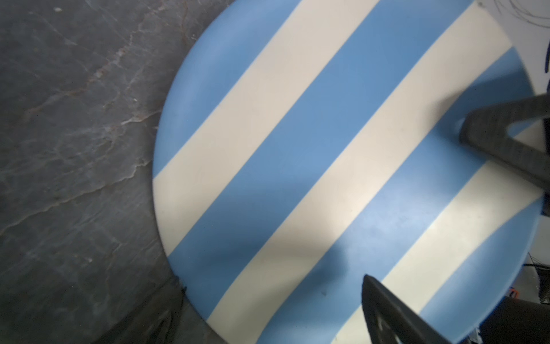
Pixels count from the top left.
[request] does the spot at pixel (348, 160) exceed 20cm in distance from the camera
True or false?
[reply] False
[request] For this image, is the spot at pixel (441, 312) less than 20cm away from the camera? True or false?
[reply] True
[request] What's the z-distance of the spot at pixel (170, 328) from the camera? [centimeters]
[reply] 8.3
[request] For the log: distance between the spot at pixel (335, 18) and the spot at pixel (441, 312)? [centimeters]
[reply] 16.0
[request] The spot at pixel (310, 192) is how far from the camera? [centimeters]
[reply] 10.2
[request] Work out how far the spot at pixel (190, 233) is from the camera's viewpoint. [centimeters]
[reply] 9.6
